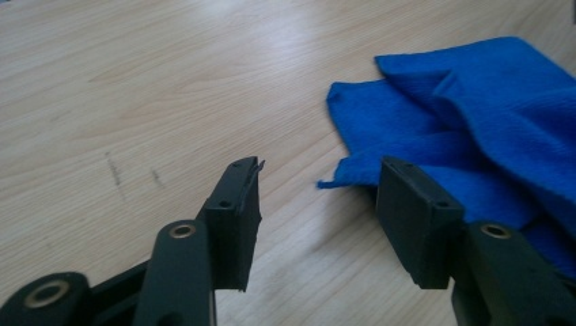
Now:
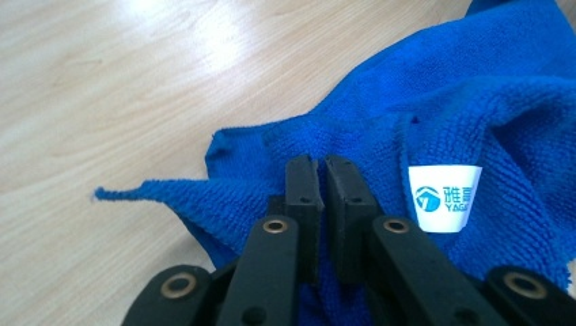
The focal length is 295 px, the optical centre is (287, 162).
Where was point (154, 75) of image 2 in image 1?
[295, 27]
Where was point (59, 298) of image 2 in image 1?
[249, 134]
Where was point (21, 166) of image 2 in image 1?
[216, 68]
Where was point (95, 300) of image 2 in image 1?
[270, 138]
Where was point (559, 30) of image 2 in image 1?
out of view
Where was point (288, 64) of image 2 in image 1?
[391, 29]
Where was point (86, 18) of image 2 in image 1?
out of view
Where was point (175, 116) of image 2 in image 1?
[312, 52]
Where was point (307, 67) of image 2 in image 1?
[405, 32]
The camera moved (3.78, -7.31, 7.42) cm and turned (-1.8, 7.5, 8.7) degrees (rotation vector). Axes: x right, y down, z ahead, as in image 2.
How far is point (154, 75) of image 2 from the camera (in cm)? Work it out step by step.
Same point in image 1: (295, 27)
Lens distortion: small
Without the rotation = (295, 27) rotated by (1.8, -7.5, -8.7) degrees = (234, 18)
Disparity in x = 234 - 154 = 80 px
Pixels from centre = 234 - 287 = -53 px
Depth = (focal length * move right - pixels from centre * move ahead) / disparity = (295 * 3.78 - (-53) * 7.42) / 80 = (1115.1 - (-393.26)) / 80 = 1508.36 / 80 = 18.9 cm
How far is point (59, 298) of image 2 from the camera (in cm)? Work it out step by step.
Same point in image 1: (249, 134)
Lens distortion: small
Without the rotation = (249, 134) rotated by (1.8, -7.5, -8.7) degrees = (204, 133)
Disparity in y = 133 - 298 = -165 px
Pixels from centre = 133 - 162 = -29 px
Depth = (focal length * move down - pixels from centre * move ahead) / disparity = (295 * (-7.31) - (-29) * 7.42) / (-165) = (-2156.45 - (-215.18)) / (-165) = -1941.27 / (-165) = 11.8 cm
